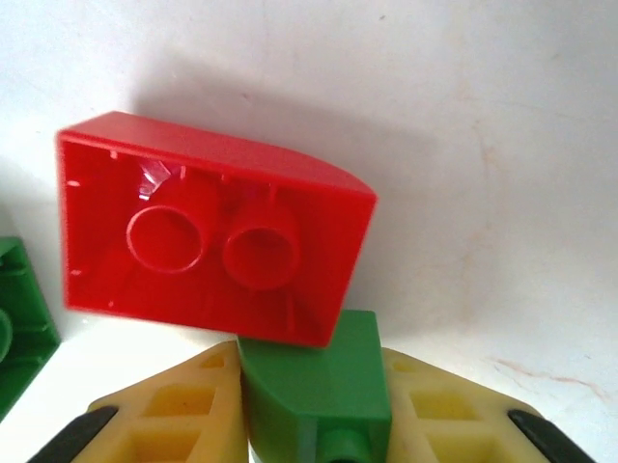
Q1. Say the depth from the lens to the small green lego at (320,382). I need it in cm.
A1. 6.8 centimeters.

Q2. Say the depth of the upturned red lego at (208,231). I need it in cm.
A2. 6.2 centimeters.

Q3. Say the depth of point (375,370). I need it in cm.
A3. 7.1 centimeters.

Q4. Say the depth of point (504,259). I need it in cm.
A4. 9.5 centimeters.

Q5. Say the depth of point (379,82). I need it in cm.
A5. 7.5 centimeters.

